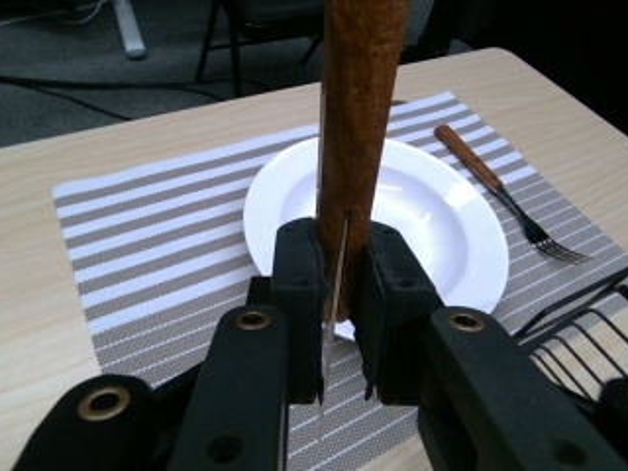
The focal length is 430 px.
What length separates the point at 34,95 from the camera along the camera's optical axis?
55.18 inches

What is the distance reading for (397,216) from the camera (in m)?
0.38

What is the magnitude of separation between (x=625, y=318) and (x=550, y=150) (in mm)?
209

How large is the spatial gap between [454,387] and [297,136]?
0.40 metres

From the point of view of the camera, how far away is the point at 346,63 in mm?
68

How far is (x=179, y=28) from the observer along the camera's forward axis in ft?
5.78

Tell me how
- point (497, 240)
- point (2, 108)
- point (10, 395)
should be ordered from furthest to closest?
point (2, 108) > point (497, 240) > point (10, 395)

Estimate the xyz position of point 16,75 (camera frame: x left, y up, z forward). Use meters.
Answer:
(1.044, 0.562, 1.450)

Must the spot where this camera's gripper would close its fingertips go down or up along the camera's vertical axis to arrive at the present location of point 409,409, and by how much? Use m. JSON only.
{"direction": "down", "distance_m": 0.109}

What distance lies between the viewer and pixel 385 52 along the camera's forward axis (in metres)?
0.07

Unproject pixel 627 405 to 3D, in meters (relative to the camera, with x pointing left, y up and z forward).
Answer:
(-0.042, -0.023, 0.058)

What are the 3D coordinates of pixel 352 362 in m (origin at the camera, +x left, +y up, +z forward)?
(-0.027, -0.089, 0.301)

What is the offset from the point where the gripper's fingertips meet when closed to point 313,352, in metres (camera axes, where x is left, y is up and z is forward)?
(0.006, -0.014, -0.035)

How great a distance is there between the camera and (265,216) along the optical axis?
331 millimetres

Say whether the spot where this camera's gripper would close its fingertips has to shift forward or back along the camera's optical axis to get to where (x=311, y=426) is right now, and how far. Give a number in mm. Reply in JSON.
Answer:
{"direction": "forward", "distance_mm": 158}

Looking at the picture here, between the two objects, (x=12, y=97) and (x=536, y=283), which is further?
(x=12, y=97)

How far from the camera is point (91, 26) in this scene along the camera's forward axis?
1.69 meters

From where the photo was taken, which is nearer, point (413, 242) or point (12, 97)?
point (413, 242)

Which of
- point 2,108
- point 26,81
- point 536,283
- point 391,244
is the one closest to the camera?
point 391,244

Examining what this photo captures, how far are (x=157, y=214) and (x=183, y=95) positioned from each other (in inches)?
50.33

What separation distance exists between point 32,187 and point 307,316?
37.2cm

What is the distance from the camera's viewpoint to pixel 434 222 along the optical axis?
374mm

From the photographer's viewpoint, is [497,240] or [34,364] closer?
[34,364]

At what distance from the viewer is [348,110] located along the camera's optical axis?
2.86 inches

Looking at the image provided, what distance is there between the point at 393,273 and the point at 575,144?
51.7 cm

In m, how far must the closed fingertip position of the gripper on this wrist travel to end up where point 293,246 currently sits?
0.02

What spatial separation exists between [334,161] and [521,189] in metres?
0.41
